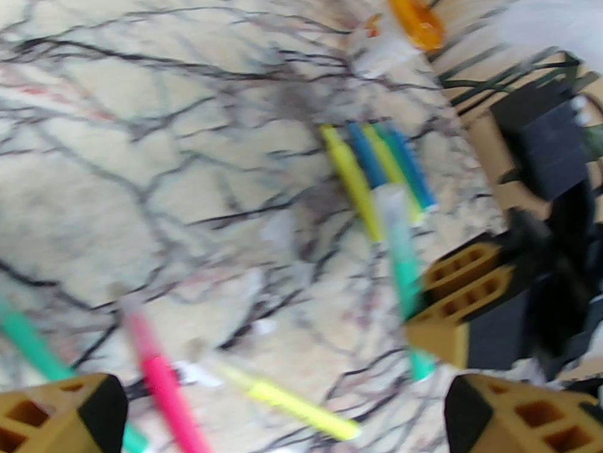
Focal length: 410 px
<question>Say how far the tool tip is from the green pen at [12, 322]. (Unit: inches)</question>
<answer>around 5.3 in</answer>
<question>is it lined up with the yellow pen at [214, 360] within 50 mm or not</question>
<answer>no</answer>
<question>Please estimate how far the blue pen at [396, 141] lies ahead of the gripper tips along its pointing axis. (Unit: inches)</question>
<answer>around 14.3 in</answer>
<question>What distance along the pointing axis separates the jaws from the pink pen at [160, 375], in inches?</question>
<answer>around 2.6 in</answer>
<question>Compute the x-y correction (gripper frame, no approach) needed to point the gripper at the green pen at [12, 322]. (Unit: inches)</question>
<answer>4.8 in to the left, 1.4 in down</answer>
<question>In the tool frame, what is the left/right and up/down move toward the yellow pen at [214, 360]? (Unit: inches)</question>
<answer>1.3 in to the left, 4.0 in down</answer>
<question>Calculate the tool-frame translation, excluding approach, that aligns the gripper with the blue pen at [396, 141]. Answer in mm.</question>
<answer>147 mm to the right, 61 mm down</answer>
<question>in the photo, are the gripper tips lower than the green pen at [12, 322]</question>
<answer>yes</answer>
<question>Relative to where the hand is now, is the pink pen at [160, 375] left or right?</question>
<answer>left</answer>
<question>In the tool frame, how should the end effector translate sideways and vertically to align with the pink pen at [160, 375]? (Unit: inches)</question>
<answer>2.2 in to the left, 3.2 in down</answer>
